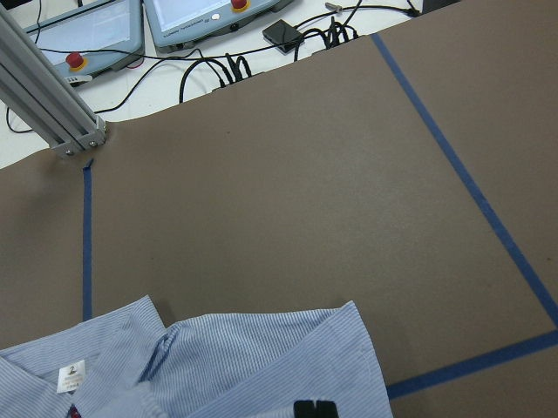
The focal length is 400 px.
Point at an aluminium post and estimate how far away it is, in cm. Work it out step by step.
Location: (52, 113)
Edges: (11, 109), (56, 69)
Apparent size = sqrt((56 - 11)**2 + (109 - 69)**2) = 60 px
Physical size ~ 6.8 cm
Distance from the camera = focal length * physical size / apparent size = 400 * 6.8 / 60 = 45.3 cm
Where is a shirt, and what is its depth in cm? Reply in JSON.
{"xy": [244, 365], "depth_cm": 33.9}
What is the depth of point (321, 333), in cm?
33.0
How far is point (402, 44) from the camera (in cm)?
49.9
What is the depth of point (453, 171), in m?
0.40
